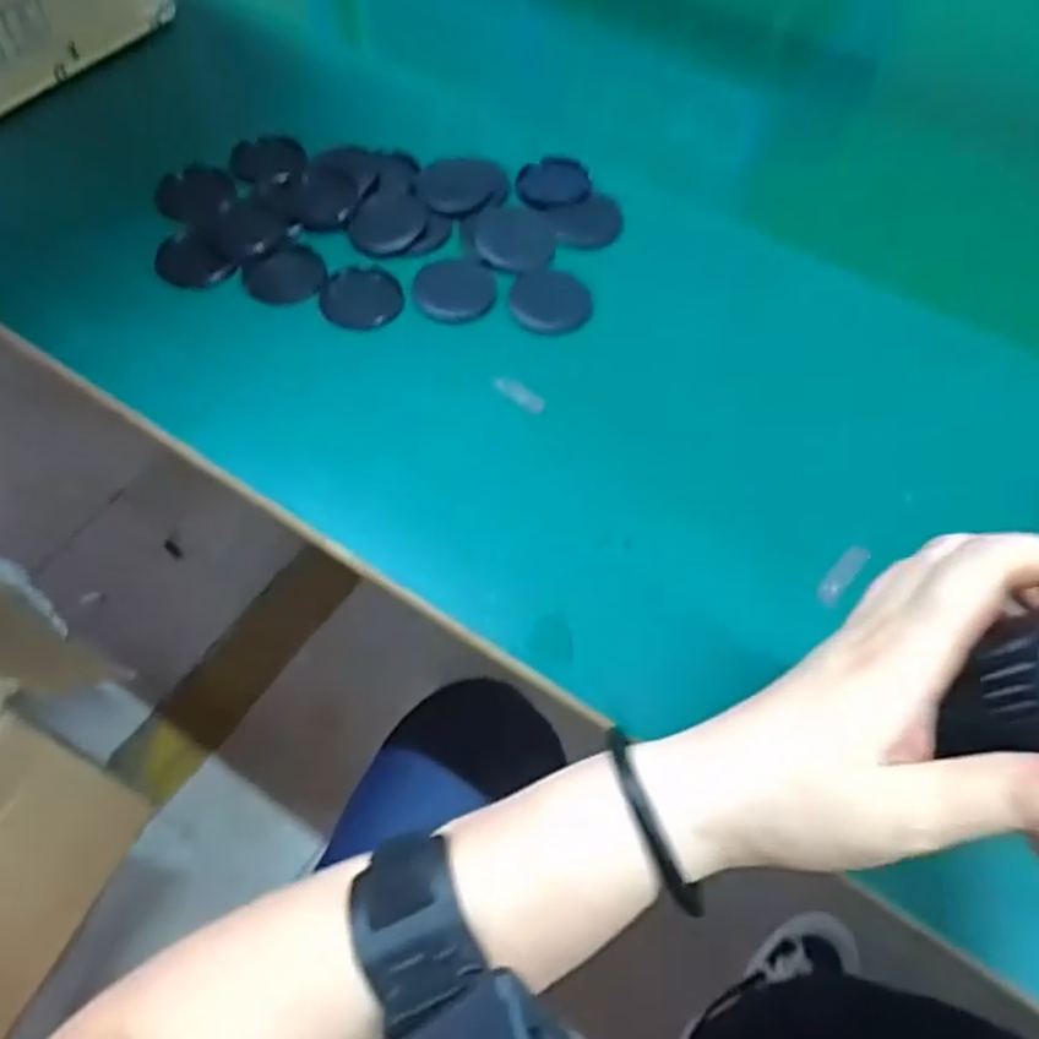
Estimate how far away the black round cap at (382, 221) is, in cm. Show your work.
Opposite edges: (348, 224), (426, 224)
Real size ≈ 5.1 cm
Size in the image = 426 - 348 = 78 px
Focal length ≈ 820 px
Depth = focal length × real size / size in the image = 820 × 5.1 / 78 = 53.6 cm
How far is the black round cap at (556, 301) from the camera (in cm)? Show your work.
Opposite edges: (508, 301), (593, 301)
Real size ≈ 5.3 cm
Size in the image = 593 - 508 = 85 px
Depth = focal length × real size / size in the image = 820 × 5.3 / 85 = 51.1 cm
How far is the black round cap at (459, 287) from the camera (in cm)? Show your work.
Opposite edges: (412, 290), (496, 290)
Real size ≈ 5.3 cm
Size in the image = 496 - 412 = 84 px
Depth = focal length × real size / size in the image = 820 × 5.3 / 84 = 51.7 cm
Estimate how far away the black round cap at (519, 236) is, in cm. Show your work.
Opposite edges: (473, 240), (555, 240)
Real size ≈ 5.4 cm
Size in the image = 555 - 473 = 82 px
Depth = focal length × real size / size in the image = 820 × 5.4 / 82 = 54.0 cm
